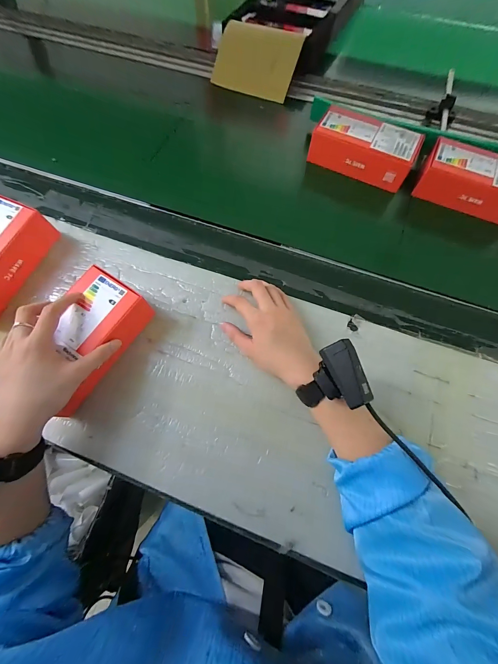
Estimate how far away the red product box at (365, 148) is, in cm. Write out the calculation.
Edge pixels: (312, 131), (414, 165)
Actual span ≈ 19.8 cm
Span in pixels = sqrt((414 - 312)^2 + (165 - 131)^2) = 108 px
Focal length ≈ 280 px
Distance = focal length * actual span / span in pixels = 280 * 19.8 / 108 = 51.3 cm
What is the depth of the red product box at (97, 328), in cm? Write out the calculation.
Edge pixels: (150, 305), (57, 417)
Actual span ≈ 19.4 cm
Span in pixels = sqrt((150 - 57)^2 + (417 - 305)^2) = 146 px
Distance = focal length * actual span / span in pixels = 280 * 19.4 / 146 = 37.2 cm
